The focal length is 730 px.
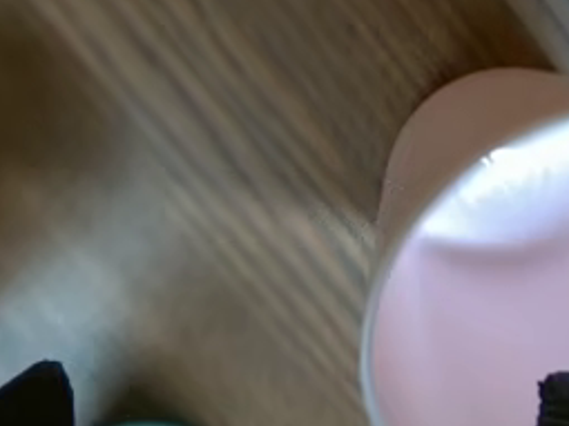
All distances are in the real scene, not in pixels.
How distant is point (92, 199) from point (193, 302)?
3.9cm

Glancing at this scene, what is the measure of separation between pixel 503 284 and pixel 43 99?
0.12m

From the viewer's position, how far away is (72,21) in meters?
0.18

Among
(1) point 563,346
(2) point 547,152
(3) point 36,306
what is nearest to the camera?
(1) point 563,346

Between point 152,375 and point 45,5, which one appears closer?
point 45,5

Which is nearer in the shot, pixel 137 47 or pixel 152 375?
pixel 137 47

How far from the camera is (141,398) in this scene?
8.42 inches

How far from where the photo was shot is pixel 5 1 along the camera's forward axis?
176 millimetres

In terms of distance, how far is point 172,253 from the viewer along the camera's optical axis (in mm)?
197

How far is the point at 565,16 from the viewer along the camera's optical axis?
168 mm

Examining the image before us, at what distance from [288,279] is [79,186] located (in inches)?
2.38

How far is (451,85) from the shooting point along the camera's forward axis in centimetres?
17.4

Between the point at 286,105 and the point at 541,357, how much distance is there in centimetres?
8.3

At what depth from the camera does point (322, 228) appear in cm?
19.2

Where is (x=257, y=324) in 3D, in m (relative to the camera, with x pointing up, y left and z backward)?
(-0.030, 0.007, -0.203)

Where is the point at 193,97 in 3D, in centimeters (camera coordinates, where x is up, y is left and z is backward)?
(2.9, 2.3, -18.1)

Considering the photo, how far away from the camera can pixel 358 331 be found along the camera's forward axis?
20.2 centimetres

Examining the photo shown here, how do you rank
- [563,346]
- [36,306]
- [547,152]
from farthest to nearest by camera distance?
[36,306] > [547,152] > [563,346]

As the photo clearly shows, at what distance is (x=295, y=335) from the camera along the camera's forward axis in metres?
0.20

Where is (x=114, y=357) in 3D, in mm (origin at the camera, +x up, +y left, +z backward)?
(-40, 47, -210)

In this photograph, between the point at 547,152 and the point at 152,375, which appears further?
the point at 152,375

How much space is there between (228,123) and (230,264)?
0.04m
